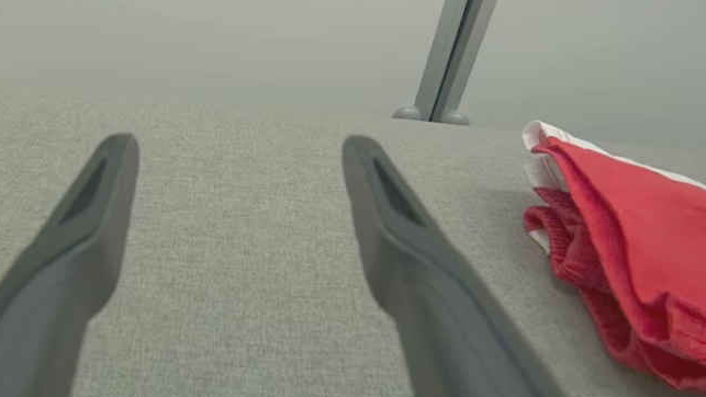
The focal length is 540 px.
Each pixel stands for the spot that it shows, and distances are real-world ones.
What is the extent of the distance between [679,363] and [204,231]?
22.1 centimetres

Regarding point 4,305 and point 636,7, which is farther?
point 636,7

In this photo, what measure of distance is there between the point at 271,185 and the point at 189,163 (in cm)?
5.7

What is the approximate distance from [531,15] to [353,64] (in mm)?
241

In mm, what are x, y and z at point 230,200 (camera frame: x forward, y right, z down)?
(316, -73, 1)

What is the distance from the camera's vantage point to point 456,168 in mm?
404

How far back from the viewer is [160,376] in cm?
22.0

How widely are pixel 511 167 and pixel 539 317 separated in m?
0.154

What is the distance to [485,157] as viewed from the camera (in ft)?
1.414

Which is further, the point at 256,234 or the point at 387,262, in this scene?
the point at 256,234

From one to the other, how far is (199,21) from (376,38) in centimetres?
23.7

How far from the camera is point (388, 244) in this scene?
0.084 m

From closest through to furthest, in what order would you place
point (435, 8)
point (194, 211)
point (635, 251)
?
point (635, 251) → point (194, 211) → point (435, 8)

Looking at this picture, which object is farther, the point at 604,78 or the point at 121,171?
the point at 604,78

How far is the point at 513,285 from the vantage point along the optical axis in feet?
1.011

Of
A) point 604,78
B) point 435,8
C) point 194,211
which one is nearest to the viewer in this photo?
point 194,211

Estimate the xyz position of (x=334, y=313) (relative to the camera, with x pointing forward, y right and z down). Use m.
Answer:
(0.266, -0.010, 0.053)

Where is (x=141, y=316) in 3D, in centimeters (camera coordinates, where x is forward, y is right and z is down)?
(23.9, -9.5, 5.4)

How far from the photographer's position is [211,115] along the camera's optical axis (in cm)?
40.6

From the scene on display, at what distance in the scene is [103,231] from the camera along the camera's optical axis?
3.05 inches

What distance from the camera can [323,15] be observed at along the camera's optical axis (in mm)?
682

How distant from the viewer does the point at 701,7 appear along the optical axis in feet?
2.467

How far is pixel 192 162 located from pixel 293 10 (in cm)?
39.7
